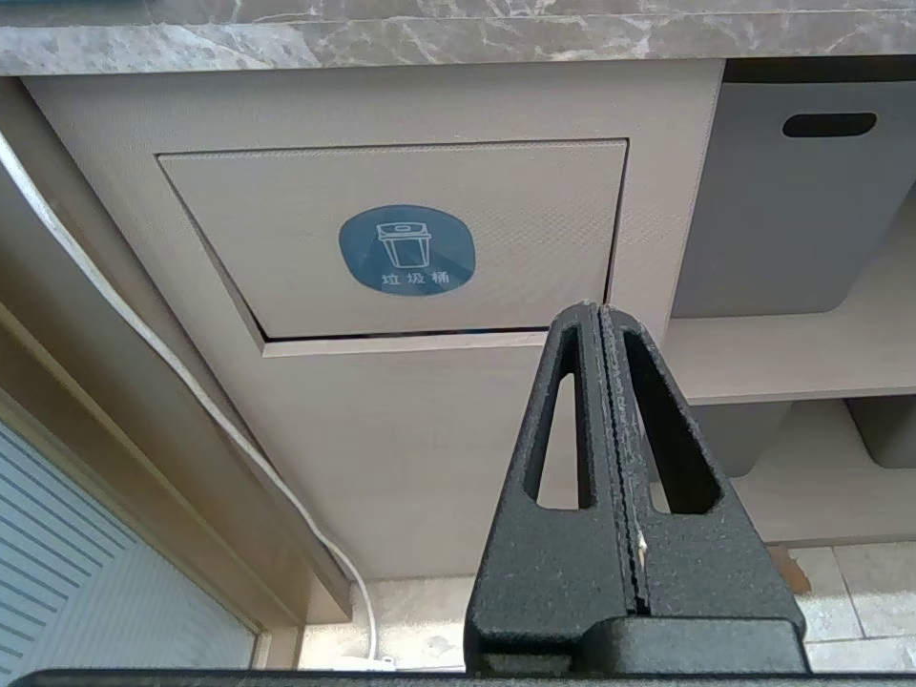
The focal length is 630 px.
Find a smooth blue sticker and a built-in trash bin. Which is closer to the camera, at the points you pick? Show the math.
Smooth blue sticker: at (404, 241), depth ≈ 46.4 cm
Built-in trash bin: at (828, 127), depth ≈ 54.5 cm
Compare the depths: 46.4 < 54.5
Closer to the camera: smooth blue sticker
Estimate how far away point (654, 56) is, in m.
0.33
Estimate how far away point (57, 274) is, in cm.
41.1
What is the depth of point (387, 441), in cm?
66.0
